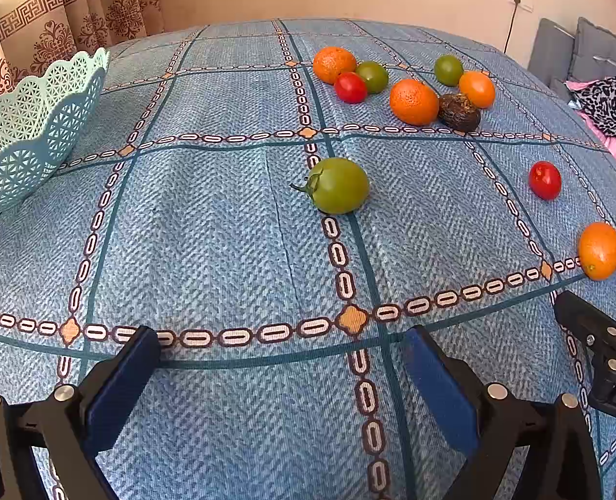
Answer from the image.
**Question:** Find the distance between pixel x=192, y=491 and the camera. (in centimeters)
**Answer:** 7.4 cm

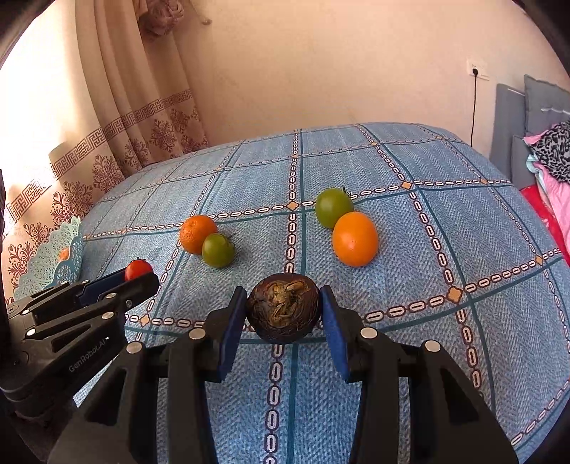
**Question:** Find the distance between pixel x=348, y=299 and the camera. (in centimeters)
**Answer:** 14.3 cm

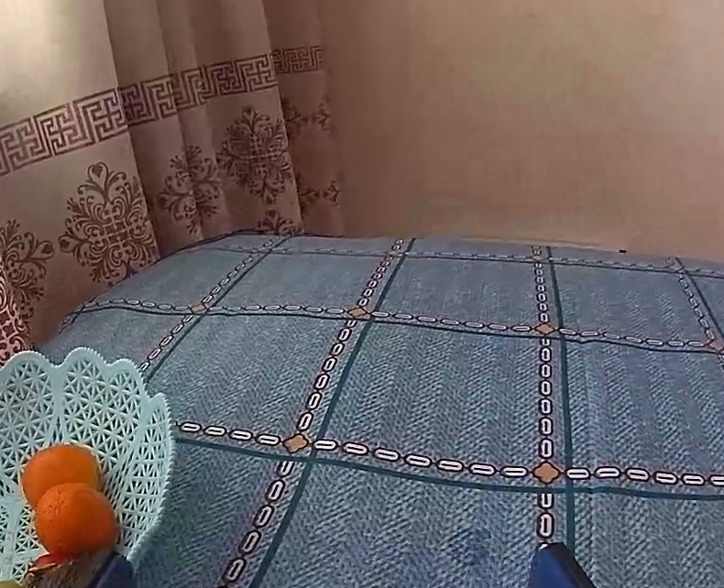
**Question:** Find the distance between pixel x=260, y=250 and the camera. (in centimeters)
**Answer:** 53.5 cm

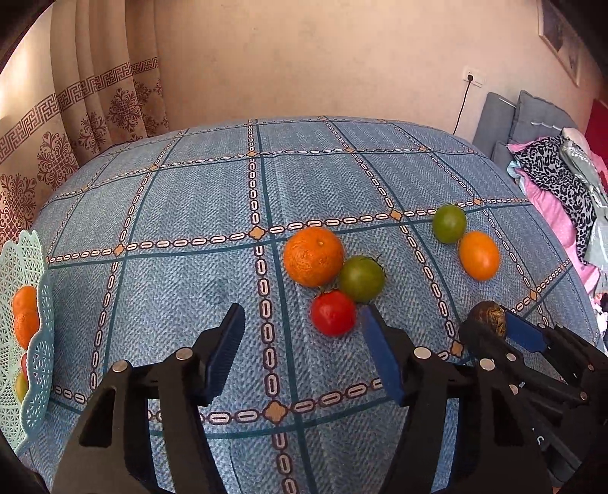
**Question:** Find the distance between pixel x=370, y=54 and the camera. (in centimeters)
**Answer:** 71.0 cm

